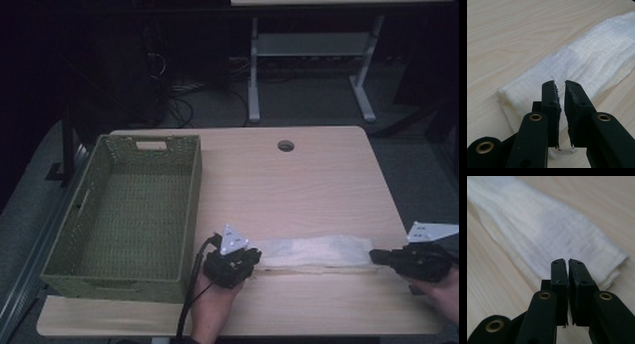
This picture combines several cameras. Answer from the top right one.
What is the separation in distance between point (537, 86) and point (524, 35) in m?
0.09

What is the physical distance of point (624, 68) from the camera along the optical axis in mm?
213

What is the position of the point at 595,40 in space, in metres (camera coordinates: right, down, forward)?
(0.065, -0.064, 0.224)

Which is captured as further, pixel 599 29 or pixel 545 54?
pixel 599 29

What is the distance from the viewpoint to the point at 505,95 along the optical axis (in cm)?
15.6

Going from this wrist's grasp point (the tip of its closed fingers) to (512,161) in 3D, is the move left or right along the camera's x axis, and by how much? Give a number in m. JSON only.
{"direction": "left", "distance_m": 0.019}

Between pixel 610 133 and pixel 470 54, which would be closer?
pixel 610 133

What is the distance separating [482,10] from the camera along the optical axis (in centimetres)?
23.9

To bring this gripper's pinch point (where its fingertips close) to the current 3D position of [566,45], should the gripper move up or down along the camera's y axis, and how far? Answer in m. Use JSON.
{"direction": "up", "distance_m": 0.062}

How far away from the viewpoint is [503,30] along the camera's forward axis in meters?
0.22

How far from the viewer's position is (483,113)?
0.481 feet

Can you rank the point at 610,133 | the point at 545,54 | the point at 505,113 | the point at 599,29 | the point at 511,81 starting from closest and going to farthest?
the point at 610,133, the point at 505,113, the point at 511,81, the point at 545,54, the point at 599,29

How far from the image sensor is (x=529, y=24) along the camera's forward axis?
238mm

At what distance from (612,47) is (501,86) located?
0.16m

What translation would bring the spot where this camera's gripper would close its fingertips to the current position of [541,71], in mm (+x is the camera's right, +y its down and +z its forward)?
(-18, -22, 70)

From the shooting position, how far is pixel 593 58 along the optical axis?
0.670 feet

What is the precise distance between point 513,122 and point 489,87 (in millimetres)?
49

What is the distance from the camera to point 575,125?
7.9 cm

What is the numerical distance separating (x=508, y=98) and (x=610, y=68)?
133mm

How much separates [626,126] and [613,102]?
0.03 metres

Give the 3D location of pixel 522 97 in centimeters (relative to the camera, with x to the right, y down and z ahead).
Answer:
(-3.0, 1.4, 15.7)

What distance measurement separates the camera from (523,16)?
24.8cm

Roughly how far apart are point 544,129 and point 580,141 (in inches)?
1.06

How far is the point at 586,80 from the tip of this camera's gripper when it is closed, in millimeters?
79

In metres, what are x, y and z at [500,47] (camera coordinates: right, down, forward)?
(-0.067, -0.048, 0.199)

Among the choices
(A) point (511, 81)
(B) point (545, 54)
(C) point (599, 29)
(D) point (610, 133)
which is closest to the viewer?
(D) point (610, 133)

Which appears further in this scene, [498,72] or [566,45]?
[566,45]
